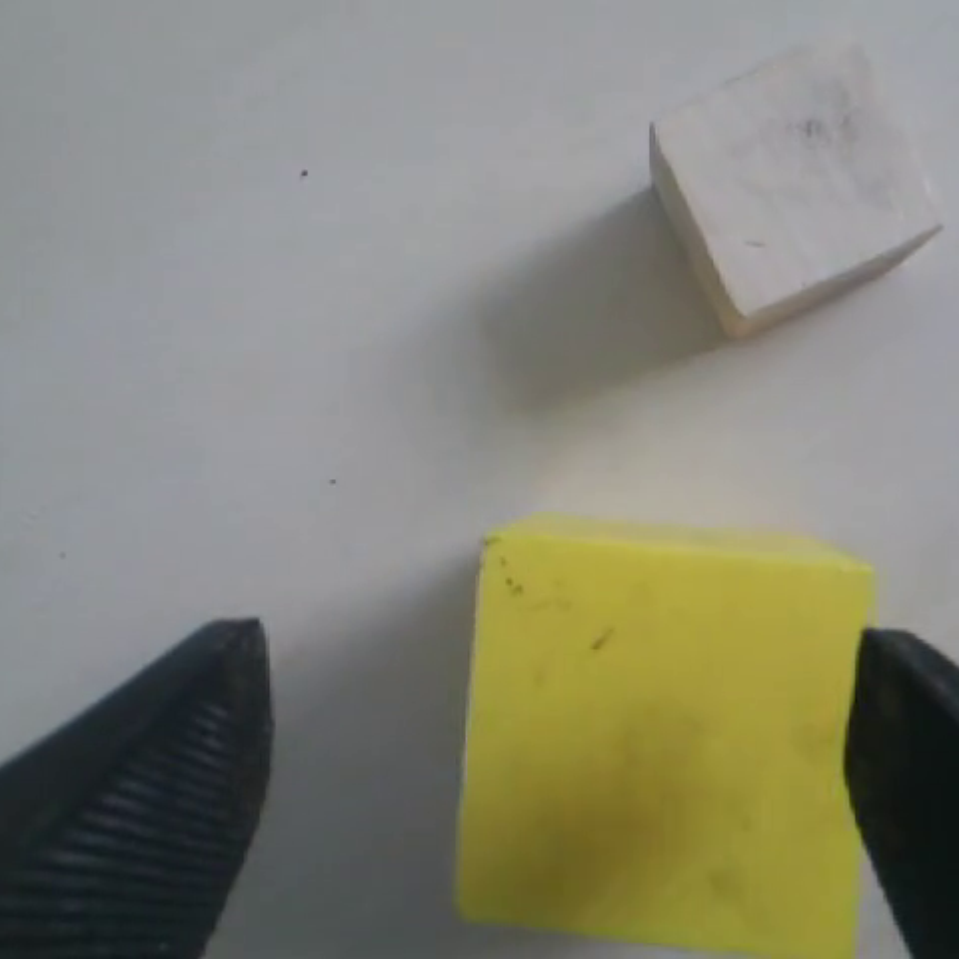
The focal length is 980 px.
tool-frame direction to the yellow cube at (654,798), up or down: down
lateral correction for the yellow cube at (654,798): right
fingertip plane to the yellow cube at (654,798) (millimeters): 17
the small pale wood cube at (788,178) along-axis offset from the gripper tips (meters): 0.072
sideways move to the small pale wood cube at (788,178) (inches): 1.5 to the right
